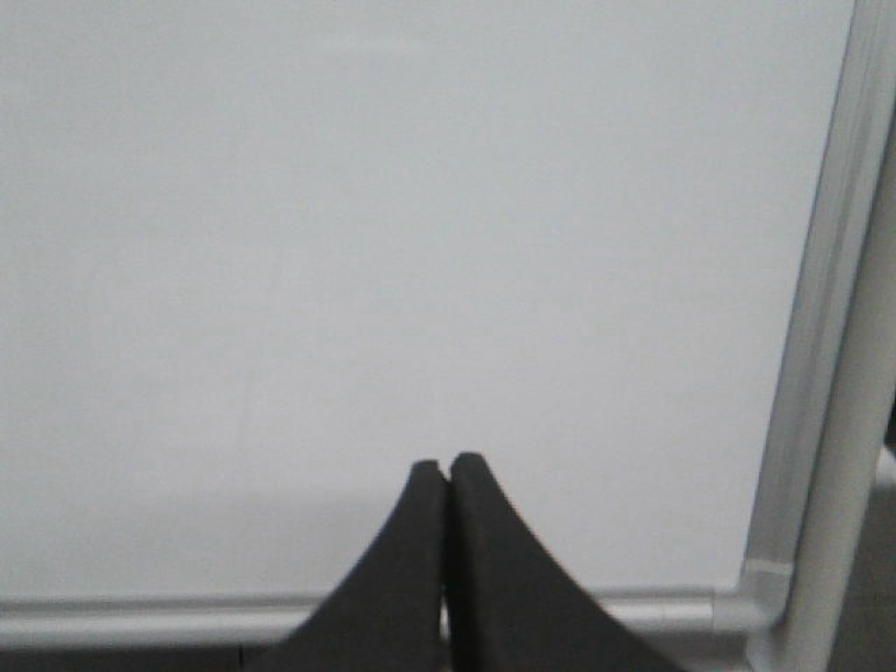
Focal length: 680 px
How distant is the whiteboard seen at (x=394, y=252) from the gripper fingertips in millimetres? Just the number. 193
